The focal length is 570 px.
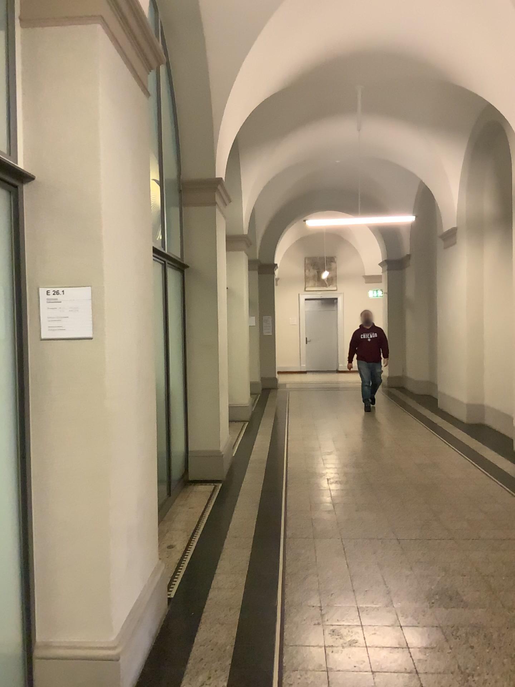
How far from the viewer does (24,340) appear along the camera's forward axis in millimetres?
2293

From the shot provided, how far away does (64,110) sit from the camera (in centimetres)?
229

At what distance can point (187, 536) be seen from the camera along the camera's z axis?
412 centimetres

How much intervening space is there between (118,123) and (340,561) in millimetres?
2919

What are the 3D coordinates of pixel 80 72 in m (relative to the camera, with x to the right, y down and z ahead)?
(-0.70, -1.05, 2.28)

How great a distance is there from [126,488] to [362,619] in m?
1.44

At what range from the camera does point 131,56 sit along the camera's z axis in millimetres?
2721

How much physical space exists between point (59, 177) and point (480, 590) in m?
3.13

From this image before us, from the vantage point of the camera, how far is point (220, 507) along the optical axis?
190 inches

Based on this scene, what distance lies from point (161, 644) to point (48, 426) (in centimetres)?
131

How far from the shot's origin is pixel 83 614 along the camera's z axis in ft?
7.65

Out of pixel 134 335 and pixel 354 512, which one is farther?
pixel 354 512

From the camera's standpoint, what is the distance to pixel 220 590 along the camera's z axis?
3.33 metres

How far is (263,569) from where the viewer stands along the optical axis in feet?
11.8

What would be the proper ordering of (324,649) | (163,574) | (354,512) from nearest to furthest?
(324,649) < (163,574) < (354,512)

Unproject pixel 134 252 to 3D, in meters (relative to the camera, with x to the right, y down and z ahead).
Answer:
(-0.60, -0.41, 2.81)

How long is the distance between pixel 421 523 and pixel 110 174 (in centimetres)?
346

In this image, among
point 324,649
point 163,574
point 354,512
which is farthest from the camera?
point 354,512

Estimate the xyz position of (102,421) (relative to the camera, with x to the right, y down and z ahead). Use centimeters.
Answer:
(-62, 34, 230)

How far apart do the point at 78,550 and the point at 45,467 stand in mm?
363

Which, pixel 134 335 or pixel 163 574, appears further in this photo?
pixel 163 574

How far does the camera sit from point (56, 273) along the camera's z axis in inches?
90.7
